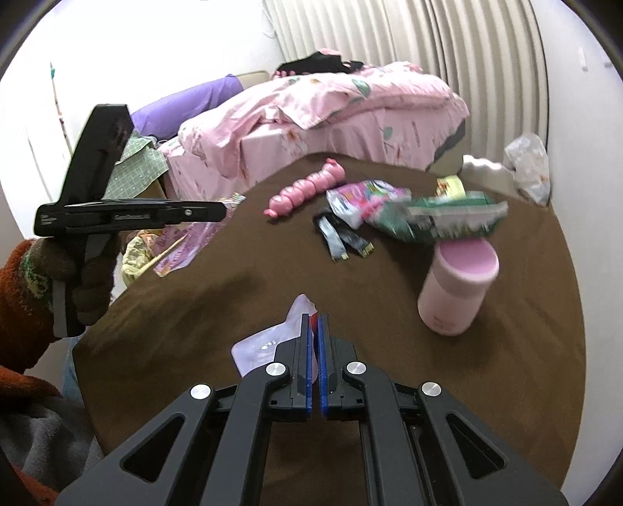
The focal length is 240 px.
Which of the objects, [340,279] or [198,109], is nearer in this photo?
[340,279]

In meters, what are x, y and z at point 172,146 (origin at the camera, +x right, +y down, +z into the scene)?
(-1.008, -0.836, 1.389)

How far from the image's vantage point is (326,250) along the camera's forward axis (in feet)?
0.851

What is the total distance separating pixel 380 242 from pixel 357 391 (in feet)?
0.666

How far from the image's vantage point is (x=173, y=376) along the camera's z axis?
0.562 feet

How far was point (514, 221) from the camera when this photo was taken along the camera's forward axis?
24.5 centimetres

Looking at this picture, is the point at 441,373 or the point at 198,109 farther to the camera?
the point at 198,109

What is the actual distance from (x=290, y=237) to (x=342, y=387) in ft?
0.745

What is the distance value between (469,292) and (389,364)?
77mm

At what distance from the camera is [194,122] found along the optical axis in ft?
2.391

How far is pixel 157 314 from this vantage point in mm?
229

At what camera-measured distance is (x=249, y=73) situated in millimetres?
1966

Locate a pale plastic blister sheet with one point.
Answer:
(257,346)

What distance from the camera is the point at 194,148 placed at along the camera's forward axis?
73.0 cm

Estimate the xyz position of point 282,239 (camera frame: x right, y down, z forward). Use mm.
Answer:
(-34, -26, 285)

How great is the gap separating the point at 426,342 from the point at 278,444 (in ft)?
0.434

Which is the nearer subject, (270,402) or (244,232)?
(270,402)

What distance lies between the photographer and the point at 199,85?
5.494 feet
